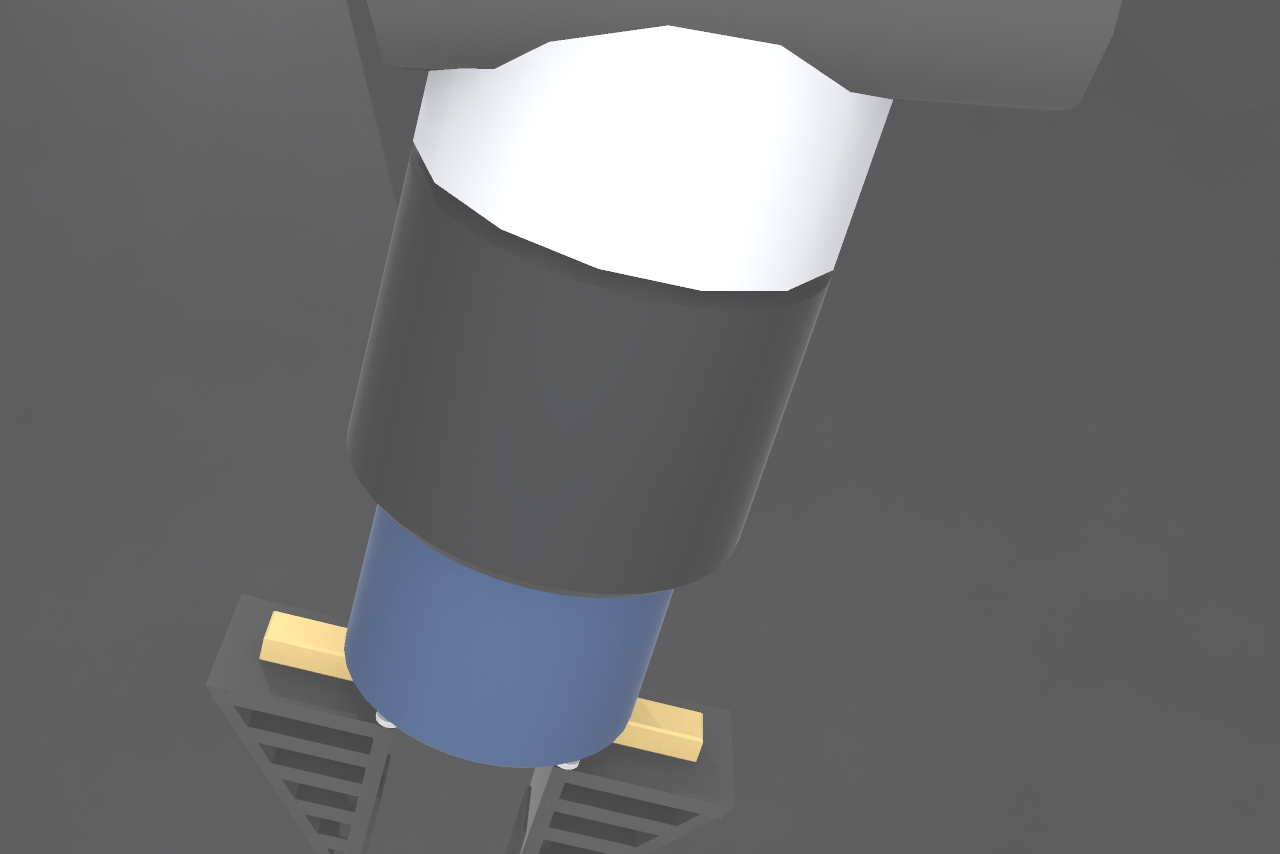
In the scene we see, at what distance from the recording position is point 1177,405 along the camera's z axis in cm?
70.8

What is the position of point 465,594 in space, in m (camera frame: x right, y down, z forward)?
(-0.030, 0.029, 0.319)

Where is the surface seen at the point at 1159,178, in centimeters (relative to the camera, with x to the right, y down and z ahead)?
(21.6, -10.3, 76.3)

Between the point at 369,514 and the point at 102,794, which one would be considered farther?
the point at 369,514

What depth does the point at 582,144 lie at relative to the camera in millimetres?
272

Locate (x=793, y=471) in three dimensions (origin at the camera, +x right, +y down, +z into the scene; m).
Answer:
(0.058, 0.017, 0.691)

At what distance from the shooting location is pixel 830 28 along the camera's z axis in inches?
10.19

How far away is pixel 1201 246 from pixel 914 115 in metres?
0.130

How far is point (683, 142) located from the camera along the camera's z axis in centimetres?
27.0

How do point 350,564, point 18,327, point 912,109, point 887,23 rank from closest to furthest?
point 887,23
point 350,564
point 18,327
point 912,109

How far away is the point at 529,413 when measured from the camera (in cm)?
29.2

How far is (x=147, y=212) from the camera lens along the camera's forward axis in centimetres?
74.6

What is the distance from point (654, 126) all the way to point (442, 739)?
0.410ft

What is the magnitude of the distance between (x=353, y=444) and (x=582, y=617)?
5.0 cm

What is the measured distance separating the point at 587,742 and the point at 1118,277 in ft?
1.512

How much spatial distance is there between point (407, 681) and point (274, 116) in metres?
0.487

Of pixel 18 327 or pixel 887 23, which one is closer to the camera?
pixel 887 23

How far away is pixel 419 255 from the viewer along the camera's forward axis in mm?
297

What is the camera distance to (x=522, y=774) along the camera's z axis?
63.0cm

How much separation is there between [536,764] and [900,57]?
0.481 feet

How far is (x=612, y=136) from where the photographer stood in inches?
10.64

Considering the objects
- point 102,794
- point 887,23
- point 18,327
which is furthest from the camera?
point 18,327

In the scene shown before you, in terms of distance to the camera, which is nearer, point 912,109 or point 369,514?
point 369,514
